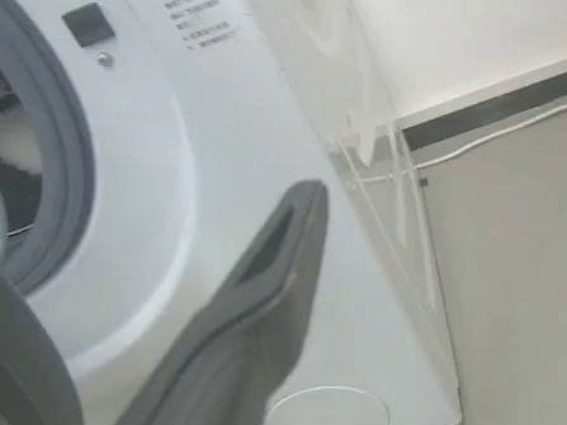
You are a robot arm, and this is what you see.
Is the spot at pixel (x=218, y=242) less than 360 mm away from where the picture was taken?
[A] No [B] Yes
Answer: [A] No
Which is farther from the spot the photo was taken from, the spot at pixel (x=407, y=86) or the spot at pixel (x=381, y=225)?
[A] the spot at pixel (x=381, y=225) [B] the spot at pixel (x=407, y=86)
Answer: [B] the spot at pixel (x=407, y=86)
What depth does the camera see the spot at pixel (x=496, y=163) at?
[A] 192 mm [B] 416 mm [C] 88 mm [D] 904 mm
Answer: [D] 904 mm
Along the viewing direction, how far away is the spot at pixel (x=137, y=88)?
[A] 842 mm [B] 1710 mm [C] 414 mm
Answer: [C] 414 mm
does the spot at pixel (x=527, y=103) exceed 400 mm in distance from the camera
[A] No [B] Yes
Answer: [B] Yes
Estimate the distance between the camera and the spot at pixel (x=415, y=6).
[A] 891 mm [B] 3749 mm [C] 1828 mm
Answer: [A] 891 mm
The spot at pixel (x=527, y=103) and the spot at pixel (x=137, y=88): distance?
[A] 721 mm [B] 360 mm [C] 180 mm [D] 90 mm
Answer: [A] 721 mm
Give the 3D distance separating the spot at pixel (x=496, y=163) and the spot at pixel (x=415, y=6).
[A] 65 mm [B] 265 mm [C] 131 mm
Answer: [B] 265 mm
